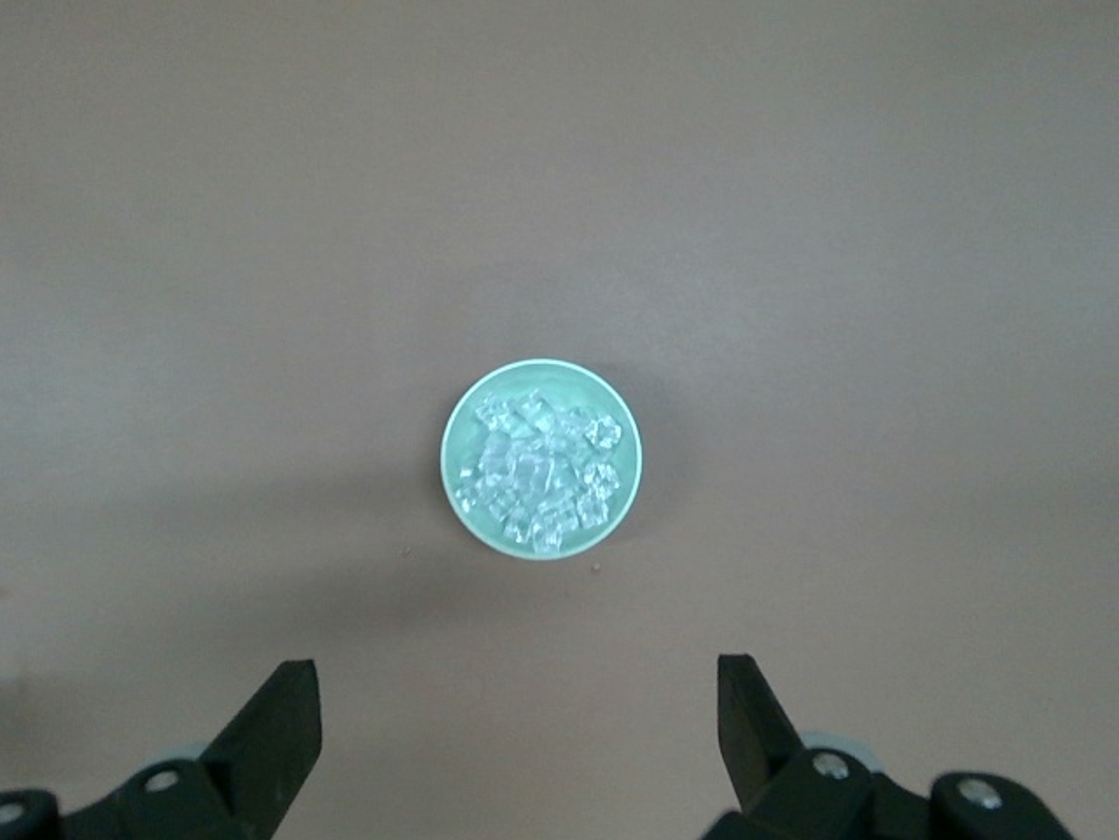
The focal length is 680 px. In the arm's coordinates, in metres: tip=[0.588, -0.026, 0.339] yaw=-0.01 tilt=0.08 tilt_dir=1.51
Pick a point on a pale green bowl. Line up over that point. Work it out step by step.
Pale green bowl: pixel (569, 385)
Spot straight below the gripper: (542, 492)
Offset right in the picture: about 0.019 m
Offset up in the picture: about 0.074 m
Picture right, in the arm's axes = (cos(yaw), sin(yaw)) = (cos(-0.01), sin(-0.01)) = (1.000, -0.010)
Picture up, in the arm's axes = (-sin(yaw), cos(yaw)) = (0.010, 1.000)
Move = offset right * picture right + offset up * picture up = 0.019 * (1.000, -0.010) + 0.074 * (0.010, 1.000) = (0.020, 0.074) m
Target = tip + move = (0.588, -0.026) + (0.020, 0.074) = (0.608, 0.048) m
Distance to move = sqrt(0.020^2 + 0.074^2) = 0.077 m
Lined up already (within 0.02 m)? 0.077 >= 0.02, so no
